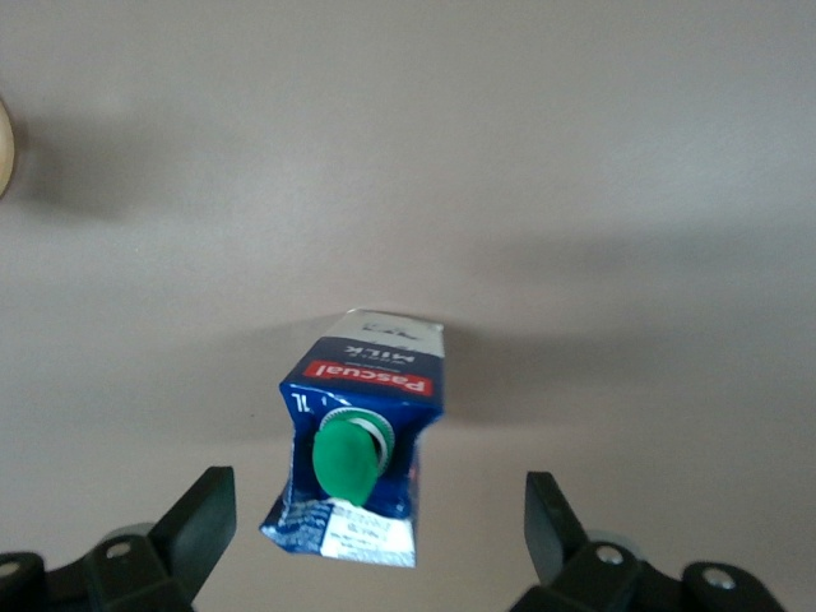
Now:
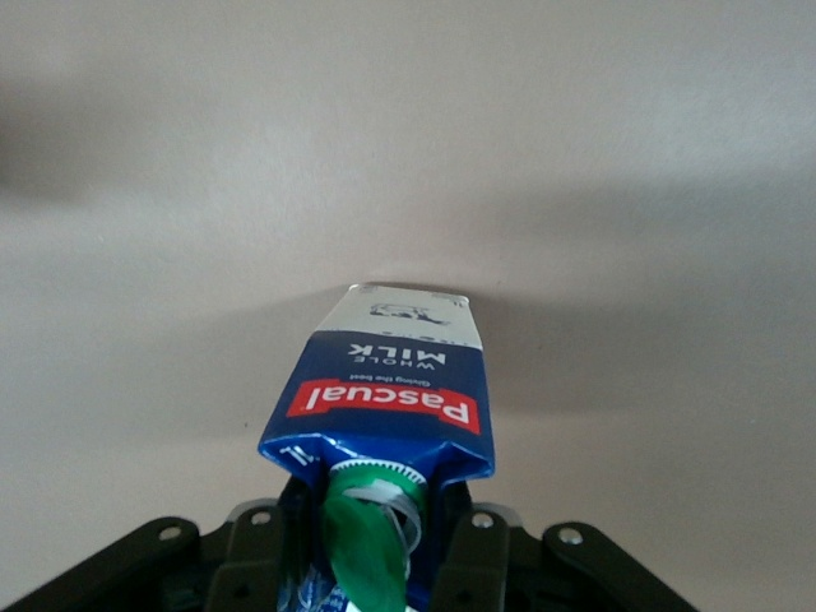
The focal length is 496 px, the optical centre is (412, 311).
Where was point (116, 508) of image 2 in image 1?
[130, 490]
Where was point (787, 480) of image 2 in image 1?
[716, 471]
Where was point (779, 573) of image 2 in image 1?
[712, 555]
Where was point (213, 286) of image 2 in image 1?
[230, 292]
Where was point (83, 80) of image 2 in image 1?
[132, 119]
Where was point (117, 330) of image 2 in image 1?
[144, 329]
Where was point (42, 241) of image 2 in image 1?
[85, 250]
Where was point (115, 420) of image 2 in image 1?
[135, 409]
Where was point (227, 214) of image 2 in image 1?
[246, 232]
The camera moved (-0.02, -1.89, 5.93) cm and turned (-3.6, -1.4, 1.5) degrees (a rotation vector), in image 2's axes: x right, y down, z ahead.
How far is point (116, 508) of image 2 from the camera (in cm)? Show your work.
In image 1: (130, 490)
Lens distortion: small
With the camera's turn undone = (130, 490) rotated by (3.6, 1.4, -1.5) degrees = (156, 460)
Parallax in y = 460 - 508 = -48 px
Pixels from centre = 460 - 311 = 149 px
Depth = (focal length × move down - pixels from centre × move ahead) / parallax = (496 × (-1.89) - 149 × 5.93) / (-48) = (-937.44 - 883.57) / (-48) = -1821.01 / (-48) = 37.9 cm
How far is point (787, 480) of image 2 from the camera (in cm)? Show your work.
In image 1: (716, 471)
Lens distortion: small
With the camera's turn undone = (716, 471) rotated by (3.6, 1.4, -1.5) degrees = (731, 431)
Parallax in x = 731 - 787 = -56 px
Pixels from centre = 731 - 412 = 319 px
Depth = (focal length × move right - pixels from centre × move ahead) / parallax = (496 × (-0.02) - 319 × 5.93) / (-56) = (-9.92 - 1891.67) / (-56) = -1901.59 / (-56) = 34.0 cm
